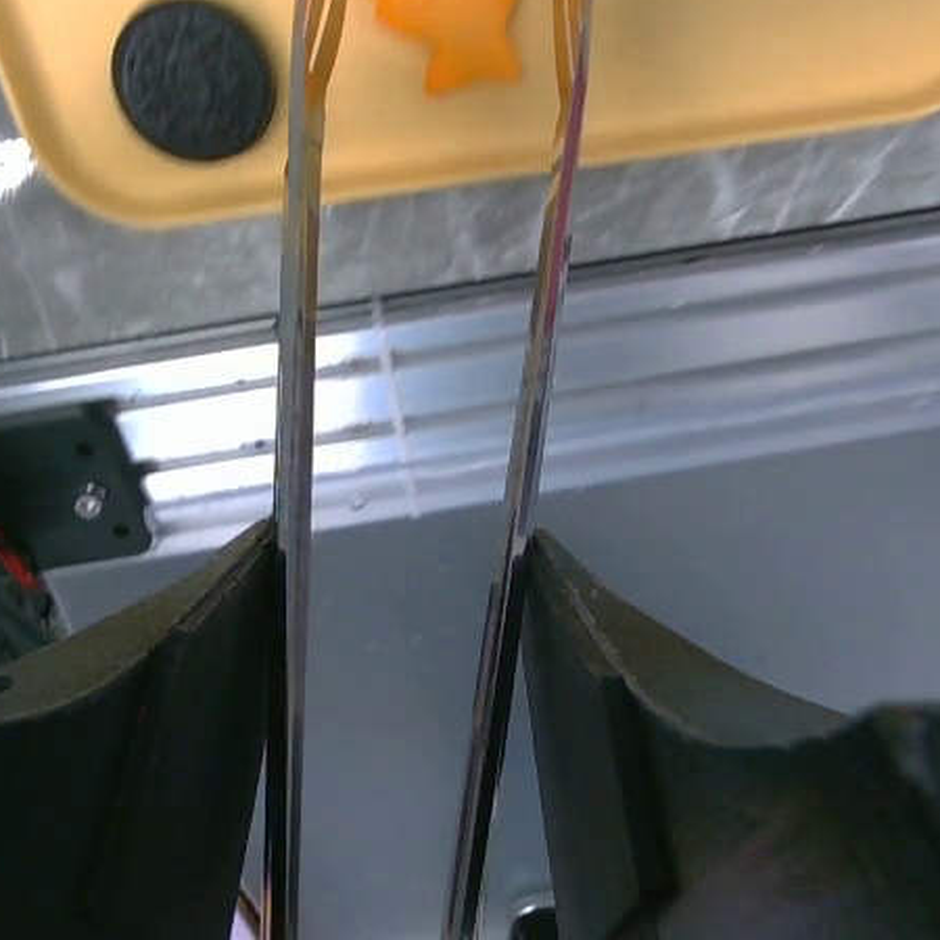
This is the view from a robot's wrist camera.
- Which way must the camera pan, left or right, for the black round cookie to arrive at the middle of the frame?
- Left.
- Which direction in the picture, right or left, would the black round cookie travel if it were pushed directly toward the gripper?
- Right.
